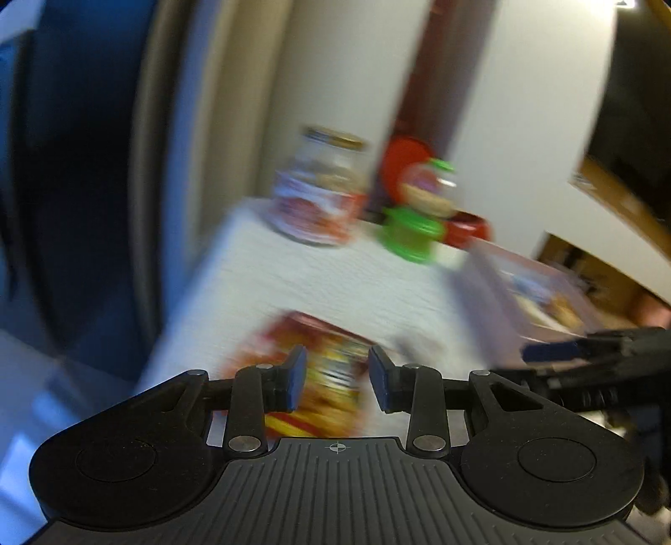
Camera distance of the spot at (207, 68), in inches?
Estimated at 12.5 in.
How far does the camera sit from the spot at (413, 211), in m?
Maybe 0.433 m.
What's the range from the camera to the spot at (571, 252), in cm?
It's 127.7 cm away.
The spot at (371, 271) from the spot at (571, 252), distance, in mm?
Around 1474 mm.
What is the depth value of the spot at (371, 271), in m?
Roughly 0.386 m from the viewpoint.
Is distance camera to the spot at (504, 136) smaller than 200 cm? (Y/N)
Y
